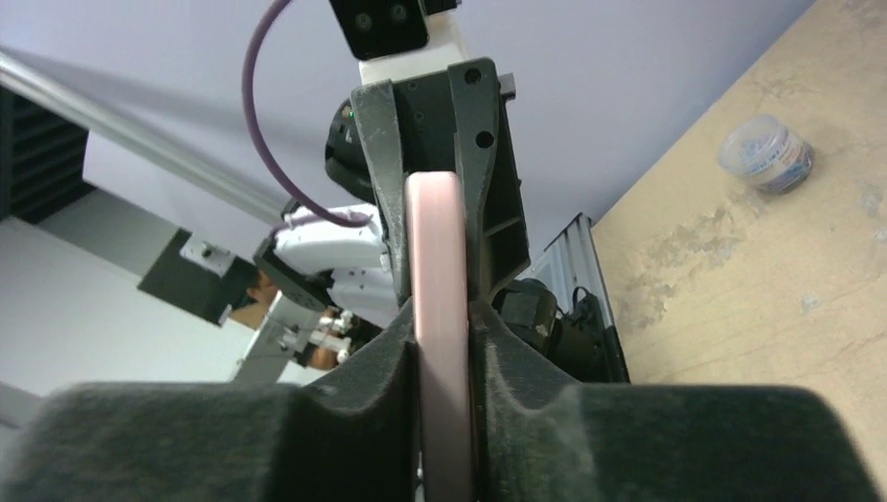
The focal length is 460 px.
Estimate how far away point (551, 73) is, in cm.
61.9
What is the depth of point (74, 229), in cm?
297.5
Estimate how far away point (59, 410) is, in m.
0.034
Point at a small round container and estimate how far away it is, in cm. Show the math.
Location: (766, 153)
Edges: (733, 129), (799, 182)
Size in pixels = sqrt((799 - 733)**2 + (182 - 129)**2) = 85 px
Real size ~ 7.5 cm
Distance from the camera = focal length * real size / size in pixels = 460 * 7.5 / 85 = 40.6 cm
